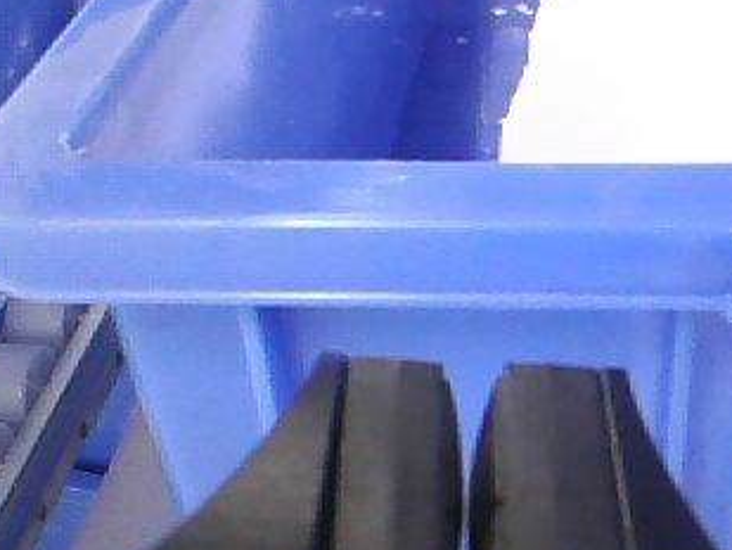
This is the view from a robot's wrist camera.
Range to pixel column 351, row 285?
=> Pixel column 351, row 285 sits about 16.0cm away.
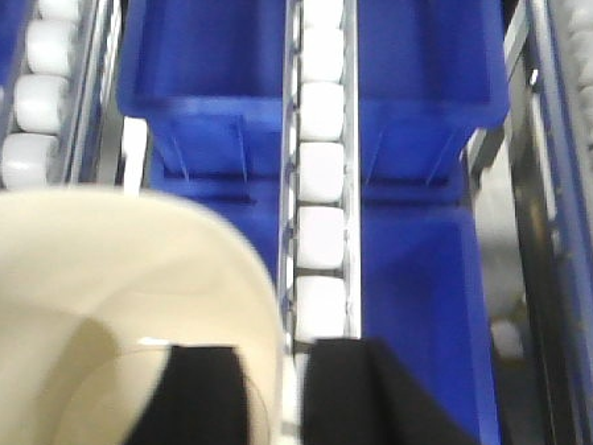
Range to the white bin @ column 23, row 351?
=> The white bin @ column 23, row 351 sits about 24.5cm away.
